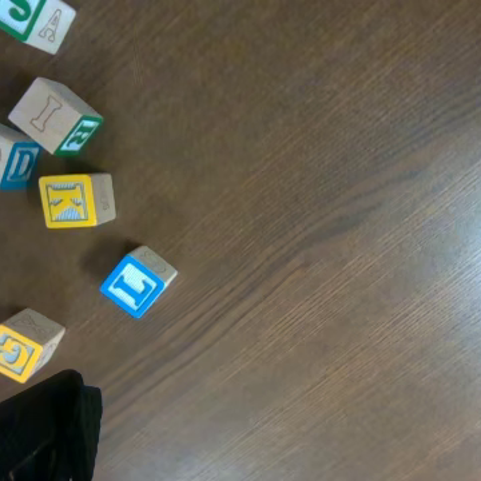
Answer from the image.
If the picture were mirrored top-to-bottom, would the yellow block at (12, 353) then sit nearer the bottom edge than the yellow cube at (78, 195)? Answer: no
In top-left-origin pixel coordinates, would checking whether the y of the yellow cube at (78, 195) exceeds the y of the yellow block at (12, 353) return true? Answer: no
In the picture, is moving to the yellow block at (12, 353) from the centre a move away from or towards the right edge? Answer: away from
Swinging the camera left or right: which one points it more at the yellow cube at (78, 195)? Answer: left
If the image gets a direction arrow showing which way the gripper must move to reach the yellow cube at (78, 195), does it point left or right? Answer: left
